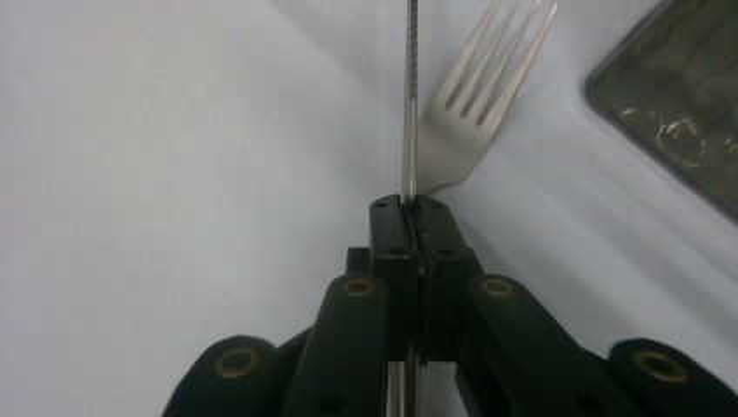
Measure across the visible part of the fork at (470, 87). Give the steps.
Physical size ≈ 2.4 cm
Opposite edges: (447, 74), (506, 109)
Apparent size = √((506 - 447)² + (109 - 74)²) = 69 px
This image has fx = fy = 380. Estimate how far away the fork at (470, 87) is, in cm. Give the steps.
Depth = focal length × physical size / apparent size = 380 × 2.4 / 69 = 13.2 cm
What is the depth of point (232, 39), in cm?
13.8
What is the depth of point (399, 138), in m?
0.13
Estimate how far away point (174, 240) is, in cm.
12.0
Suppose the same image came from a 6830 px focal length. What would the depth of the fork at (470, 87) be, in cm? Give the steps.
Depth = focal length × physical size / apparent size = 6830 × 2.4 / 69 = 237.6 cm
